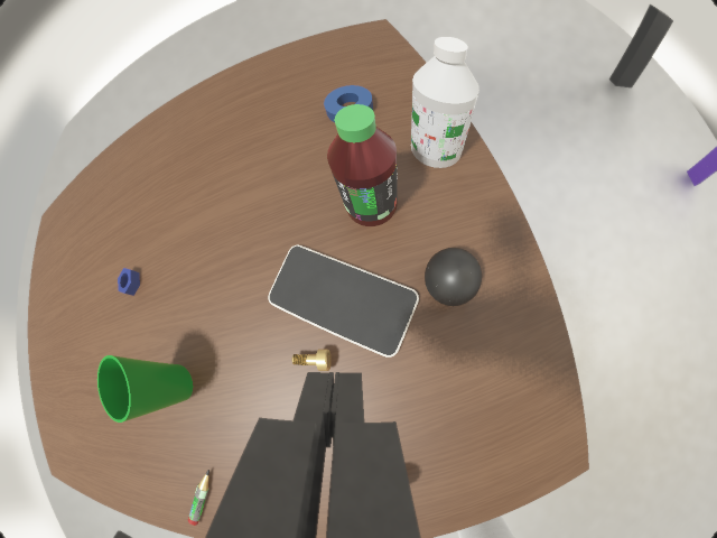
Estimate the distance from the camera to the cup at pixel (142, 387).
~0.201 metres
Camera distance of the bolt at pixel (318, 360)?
~0.258 metres
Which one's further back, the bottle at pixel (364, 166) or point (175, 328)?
Point (175, 328)
